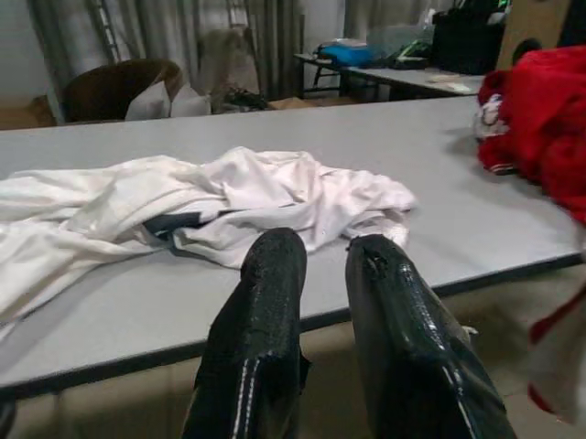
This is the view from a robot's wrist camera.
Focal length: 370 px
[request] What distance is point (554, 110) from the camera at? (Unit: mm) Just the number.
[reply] 466
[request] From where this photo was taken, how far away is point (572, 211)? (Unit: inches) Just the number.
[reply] 17.0
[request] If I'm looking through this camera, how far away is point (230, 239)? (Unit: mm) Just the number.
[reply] 359
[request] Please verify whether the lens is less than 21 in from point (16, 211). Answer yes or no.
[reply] yes
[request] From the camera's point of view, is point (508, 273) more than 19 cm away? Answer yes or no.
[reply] yes
